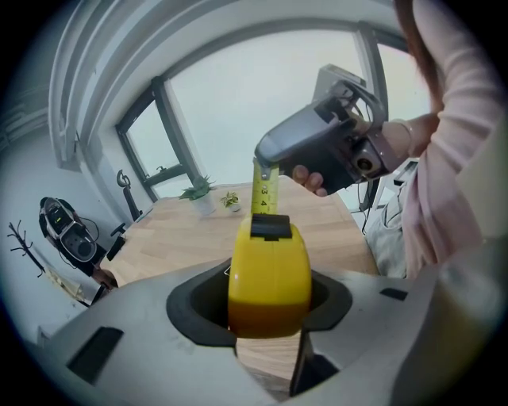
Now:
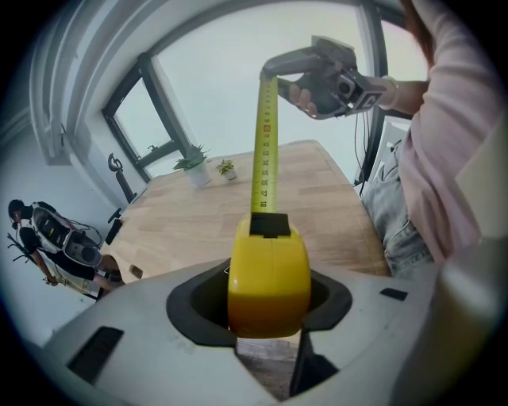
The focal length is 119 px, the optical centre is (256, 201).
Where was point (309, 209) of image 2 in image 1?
[312, 249]
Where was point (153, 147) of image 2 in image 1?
[162, 168]
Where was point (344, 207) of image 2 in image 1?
[348, 246]
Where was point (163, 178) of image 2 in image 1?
[169, 200]
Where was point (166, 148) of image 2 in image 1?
[174, 171]
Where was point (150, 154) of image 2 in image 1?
[158, 174]
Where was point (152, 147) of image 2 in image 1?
[161, 167]
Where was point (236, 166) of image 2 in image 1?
[241, 198]
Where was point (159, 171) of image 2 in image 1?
[166, 192]
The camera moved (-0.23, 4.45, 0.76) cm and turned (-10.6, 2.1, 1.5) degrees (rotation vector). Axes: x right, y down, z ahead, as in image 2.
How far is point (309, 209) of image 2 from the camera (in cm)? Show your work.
In image 1: (312, 249)
Lens distortion: too large to triangulate
Estimated depth ~ 29.0 cm
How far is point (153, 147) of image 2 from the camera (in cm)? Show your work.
In image 1: (162, 168)
Lens distortion: too large to triangulate
Estimated depth ~ 104.3 cm
